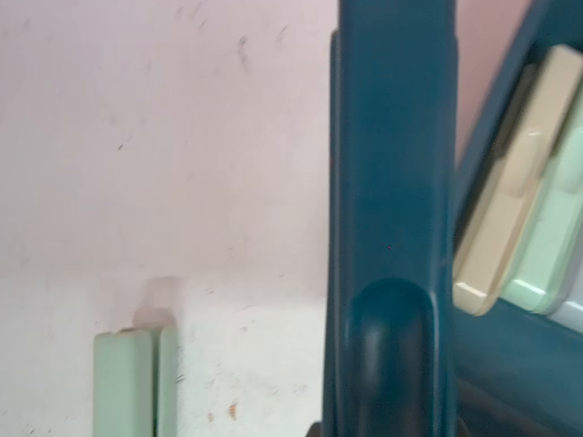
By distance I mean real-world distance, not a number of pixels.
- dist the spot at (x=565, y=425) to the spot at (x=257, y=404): 6.8 in
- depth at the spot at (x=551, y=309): 6.8 in
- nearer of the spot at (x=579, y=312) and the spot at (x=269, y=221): the spot at (x=579, y=312)
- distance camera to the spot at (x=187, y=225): 9.6 in
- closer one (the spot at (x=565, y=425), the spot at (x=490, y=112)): the spot at (x=490, y=112)
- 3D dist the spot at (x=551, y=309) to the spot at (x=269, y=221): 6.4 in
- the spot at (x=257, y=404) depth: 8.5 in
